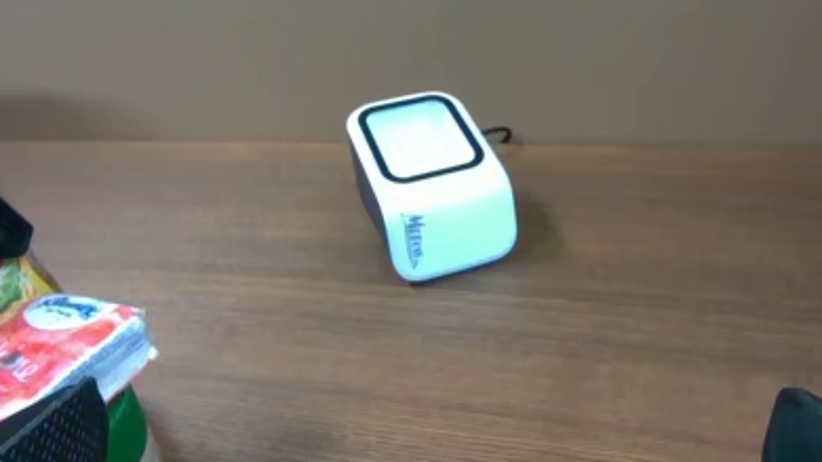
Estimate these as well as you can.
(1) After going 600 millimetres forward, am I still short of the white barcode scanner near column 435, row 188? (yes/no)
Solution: No
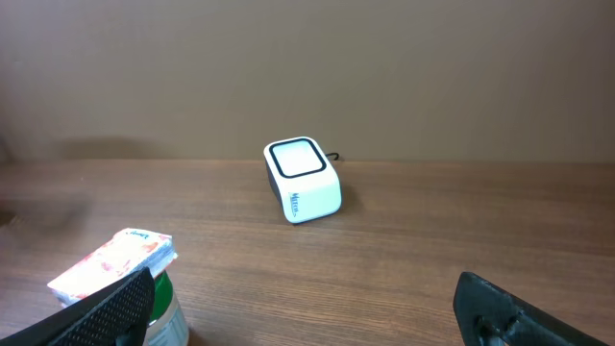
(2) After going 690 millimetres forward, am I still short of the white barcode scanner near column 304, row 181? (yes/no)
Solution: No
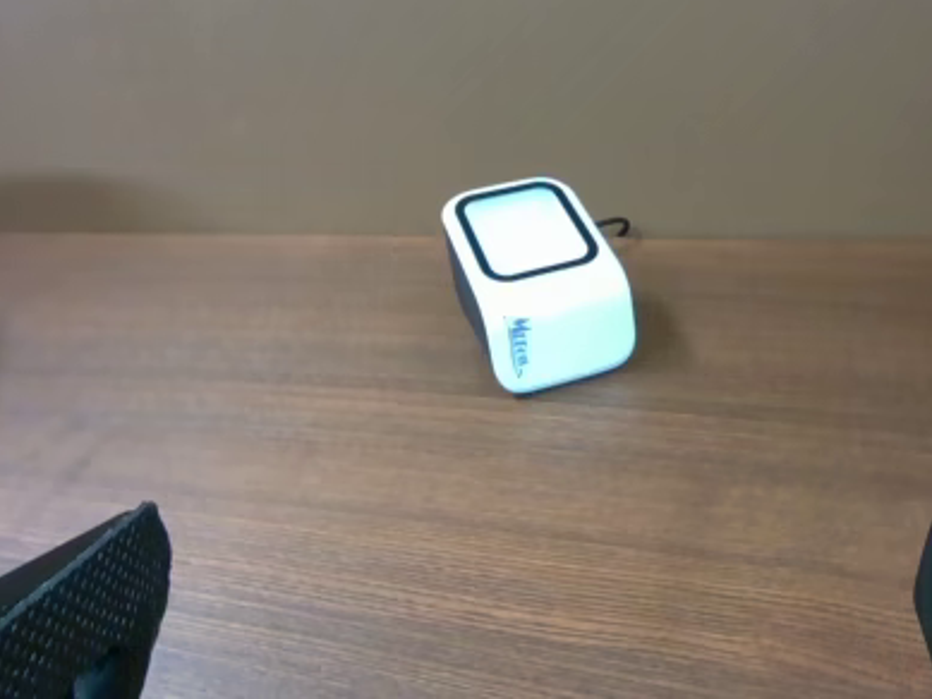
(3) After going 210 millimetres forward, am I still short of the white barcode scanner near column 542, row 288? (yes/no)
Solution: Yes
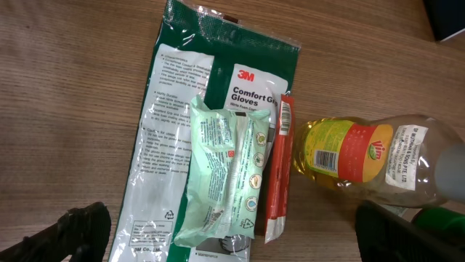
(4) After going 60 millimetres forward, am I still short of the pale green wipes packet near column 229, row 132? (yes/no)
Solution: Yes
